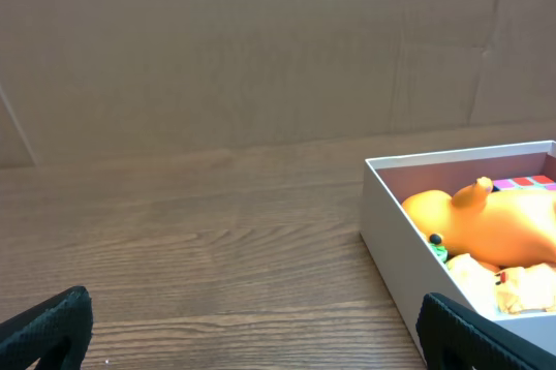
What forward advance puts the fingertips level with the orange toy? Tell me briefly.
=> The orange toy: 153 millimetres.
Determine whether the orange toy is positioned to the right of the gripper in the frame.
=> Yep.
